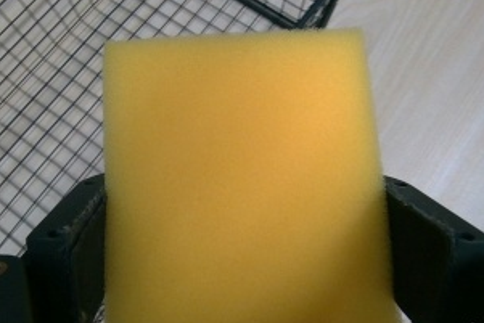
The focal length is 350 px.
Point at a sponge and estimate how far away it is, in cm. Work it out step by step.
Position in the image: (248, 269)
Edge pixels: (108, 198), (383, 196)
Size in pixels = √((383 − 108)² + (198 − 196)²) = 275 px
Physical size ≈ 6.5 cm
Depth = focal length × physical size / size in pixels = 350 × 6.5 / 275 = 8.3 cm
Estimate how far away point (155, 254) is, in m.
0.079
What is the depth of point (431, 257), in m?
0.069
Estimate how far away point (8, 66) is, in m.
0.246
